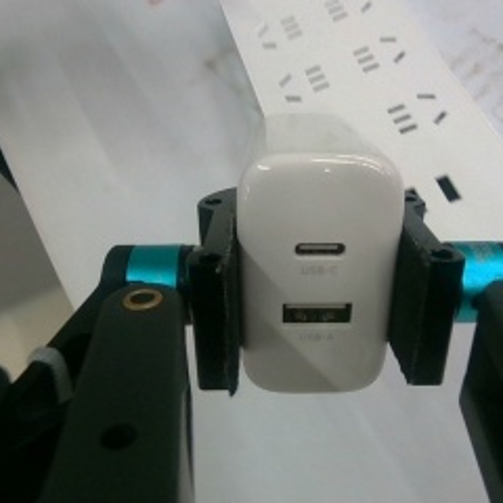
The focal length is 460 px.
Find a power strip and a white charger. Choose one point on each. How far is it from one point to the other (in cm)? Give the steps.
Power strip: at (342, 59), depth ≈ 22.3 cm
White charger: at (321, 185), depth ≈ 8.5 cm
Gap across the image ≈ 8.6 cm
Depth gap = 22.3 - 8.5 = 13.8 cm
Total distance = √(gap across the image² + depth gap²) = √(8.6² + 13.8²) = 16.3 cm
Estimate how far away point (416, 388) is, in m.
0.178
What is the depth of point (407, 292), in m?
0.088
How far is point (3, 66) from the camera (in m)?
0.341
